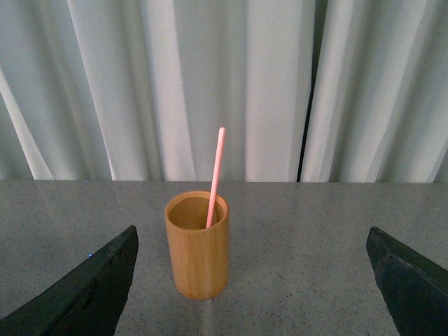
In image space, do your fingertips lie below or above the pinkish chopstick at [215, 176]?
below
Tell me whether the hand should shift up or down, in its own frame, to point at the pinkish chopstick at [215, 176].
down
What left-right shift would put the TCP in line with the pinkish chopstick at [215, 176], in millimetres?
20 millimetres to the left
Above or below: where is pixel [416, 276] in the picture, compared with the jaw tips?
below
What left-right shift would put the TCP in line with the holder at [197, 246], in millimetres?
40 millimetres to the left
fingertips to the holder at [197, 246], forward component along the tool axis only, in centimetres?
16.4 centimetres
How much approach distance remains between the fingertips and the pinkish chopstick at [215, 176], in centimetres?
23.9 centimetres
